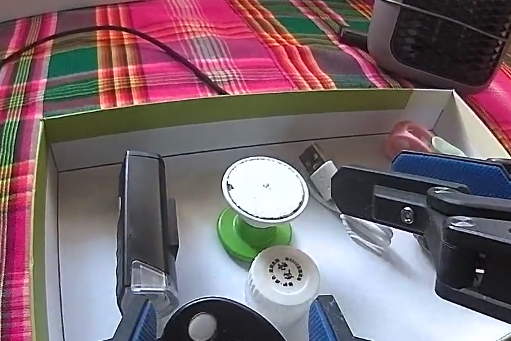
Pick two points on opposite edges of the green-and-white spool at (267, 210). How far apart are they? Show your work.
Real size ≈ 2.7 cm
Endpoints: (228, 206), (299, 215)
Apparent size = √((299 − 228)² + (215 − 206)²) = 72 px
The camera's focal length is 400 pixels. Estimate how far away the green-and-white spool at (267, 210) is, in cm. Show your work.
Depth = focal length × real size ÷ apparent size = 400 × 2.7 ÷ 72 = 15.0 cm
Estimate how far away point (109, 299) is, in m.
0.153
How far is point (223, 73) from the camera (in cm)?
26.2
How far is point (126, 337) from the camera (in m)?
0.096
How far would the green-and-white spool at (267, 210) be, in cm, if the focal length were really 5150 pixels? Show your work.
Depth = focal length × real size ÷ apparent size = 5150 × 2.7 ÷ 72 = 193.1 cm
